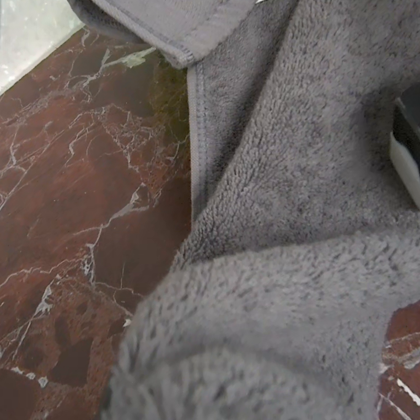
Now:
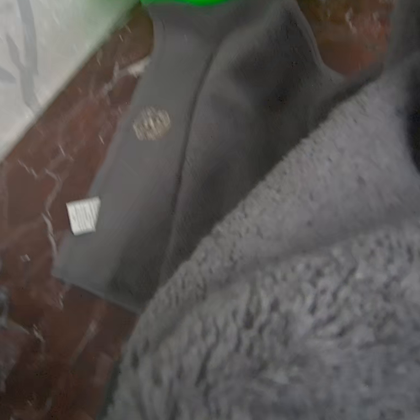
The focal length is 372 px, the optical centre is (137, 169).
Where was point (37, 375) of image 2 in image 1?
out of view
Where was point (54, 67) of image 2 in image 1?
[23, 44]
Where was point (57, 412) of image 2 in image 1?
out of view
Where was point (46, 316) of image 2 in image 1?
out of view
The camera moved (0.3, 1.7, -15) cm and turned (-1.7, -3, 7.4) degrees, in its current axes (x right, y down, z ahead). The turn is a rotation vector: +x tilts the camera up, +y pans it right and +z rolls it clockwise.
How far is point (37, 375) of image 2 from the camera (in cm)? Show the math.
Match in image 1: out of view, so can't triangulate
Depth ~ 36.4 cm
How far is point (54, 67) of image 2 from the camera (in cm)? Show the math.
Match in image 1: (23, 44)
Lens distortion: small, but non-square pixels can throw off triangulation
Depth ~ 60.2 cm
